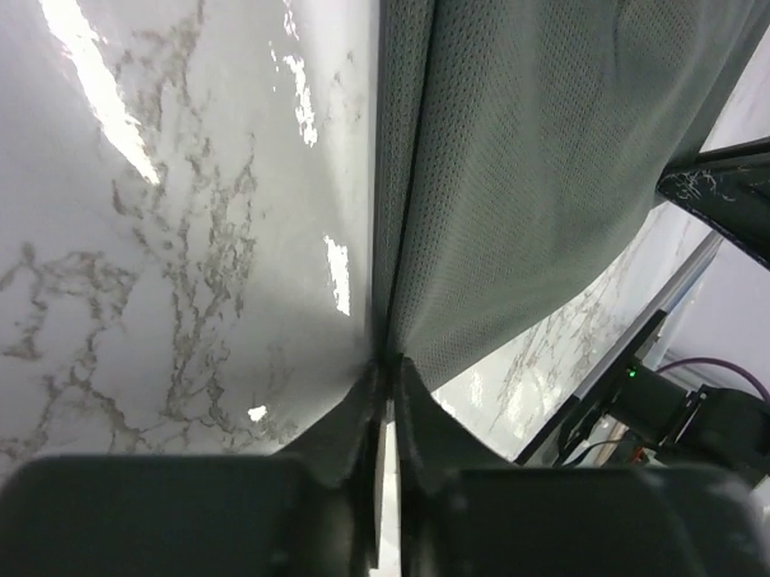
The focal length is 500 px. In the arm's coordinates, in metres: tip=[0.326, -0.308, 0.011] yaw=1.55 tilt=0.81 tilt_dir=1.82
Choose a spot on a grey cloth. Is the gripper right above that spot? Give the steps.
Grey cloth: at (559, 107)
Going straight down, the gripper lands at: (379, 364)
Gap right in the image ≈ 0.076 m
Gap up in the image ≈ 0.060 m
Image right, in the arm's axes = (cos(yaw), sin(yaw)) = (cos(1.55), sin(1.55)) = (0.021, 1.000)
Image up, in the arm's axes = (-sin(yaw), cos(yaw)) = (-1.000, 0.021)
Move = gap right * image right + gap up * image up = 0.076 * (0.021, 1.000) + 0.060 * (-1.000, 0.021) = (-0.058, 0.077) m
New position = tip + move = (0.326, -0.308) + (-0.058, 0.077) = (0.268, -0.231) m
Distance to move = sqrt((-0.058)^2 + 0.077^2) = 0.096 m
Lined up (within 0.02 m)? 0.096 >= 0.02, so no
